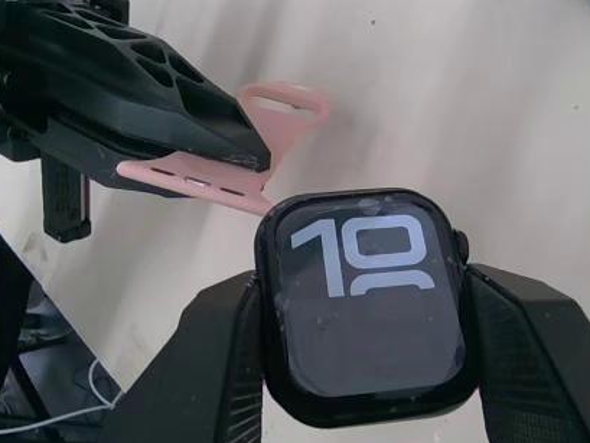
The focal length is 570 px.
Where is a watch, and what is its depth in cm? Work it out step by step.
Pixel: (365, 306)
Opposite edges: (355, 190), (377, 422)
Apparent size = √((377 − 355)² + (422 − 190)²) = 233 px
Physical size ≈ 4.0 cm
Depth = focal length × physical size ÷ apparent size = 570 × 4.0 ÷ 233 = 9.8 cm
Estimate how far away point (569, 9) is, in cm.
16.1
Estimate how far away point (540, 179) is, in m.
0.158
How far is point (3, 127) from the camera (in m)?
0.142
